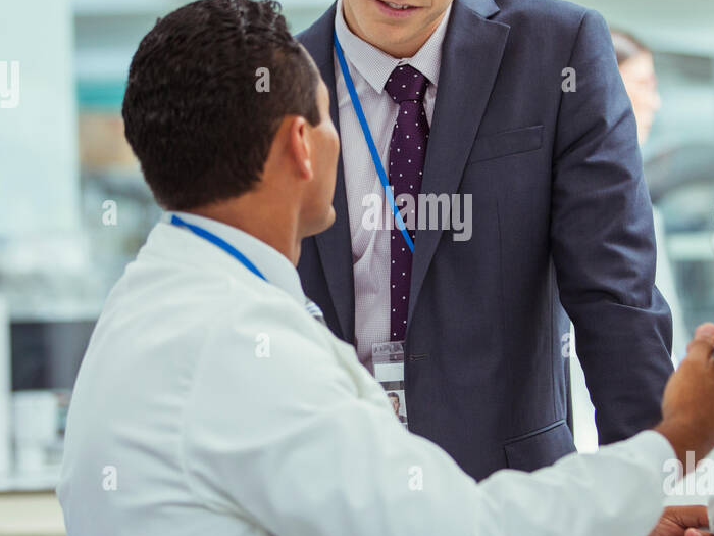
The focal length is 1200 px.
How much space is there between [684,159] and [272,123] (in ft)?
9.19

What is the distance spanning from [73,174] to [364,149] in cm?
218

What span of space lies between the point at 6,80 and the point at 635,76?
1.82 m

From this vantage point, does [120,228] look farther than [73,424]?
Yes

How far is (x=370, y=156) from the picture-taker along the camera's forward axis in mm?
1589

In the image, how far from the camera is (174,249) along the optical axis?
1.09 m

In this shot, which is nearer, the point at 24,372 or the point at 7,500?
the point at 7,500

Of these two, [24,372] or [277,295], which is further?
[24,372]

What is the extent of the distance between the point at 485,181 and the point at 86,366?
0.63 m

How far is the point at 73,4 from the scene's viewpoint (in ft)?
12.6

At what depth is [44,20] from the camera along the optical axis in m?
3.55

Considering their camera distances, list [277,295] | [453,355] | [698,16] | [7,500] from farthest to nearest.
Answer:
[698,16]
[7,500]
[453,355]
[277,295]

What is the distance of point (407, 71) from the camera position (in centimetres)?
160

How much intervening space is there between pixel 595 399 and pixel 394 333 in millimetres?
267

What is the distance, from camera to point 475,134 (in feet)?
5.08

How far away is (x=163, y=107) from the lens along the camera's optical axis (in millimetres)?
1123

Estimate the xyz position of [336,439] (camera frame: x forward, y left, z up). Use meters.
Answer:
(0.93, 0.02, -0.13)

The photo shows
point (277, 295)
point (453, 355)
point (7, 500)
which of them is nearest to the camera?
point (277, 295)

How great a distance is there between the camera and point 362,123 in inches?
62.1

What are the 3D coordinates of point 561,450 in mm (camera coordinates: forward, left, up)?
(1584, -271, -242)

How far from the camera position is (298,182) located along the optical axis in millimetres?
1150

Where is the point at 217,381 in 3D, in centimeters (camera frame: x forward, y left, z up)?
(96, 11, -9)

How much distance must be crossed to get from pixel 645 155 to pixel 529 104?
2.21 m
